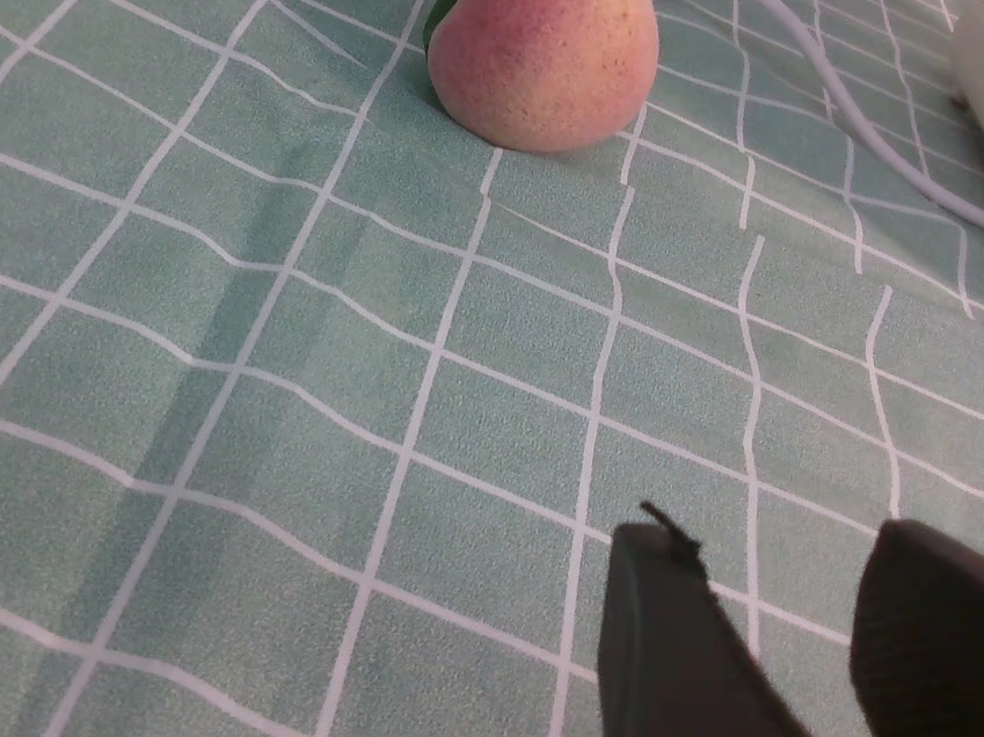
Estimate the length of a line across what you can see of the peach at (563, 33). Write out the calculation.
Actual size ≈ 7.4 cm
Endpoints: (427, 33), (657, 33)
Size in the image = 657 - 427 = 230 px
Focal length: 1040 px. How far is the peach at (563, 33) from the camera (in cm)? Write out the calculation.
Depth = focal length · actual size / size in the image = 1040 · 7.4 / 230 = 33.5 cm
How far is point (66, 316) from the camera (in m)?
0.240
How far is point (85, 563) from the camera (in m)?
0.202
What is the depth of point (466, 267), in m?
0.310
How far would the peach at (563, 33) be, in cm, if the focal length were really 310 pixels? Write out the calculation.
Depth = focal length · actual size / size in the image = 310 · 7.4 / 230 = 10.0 cm
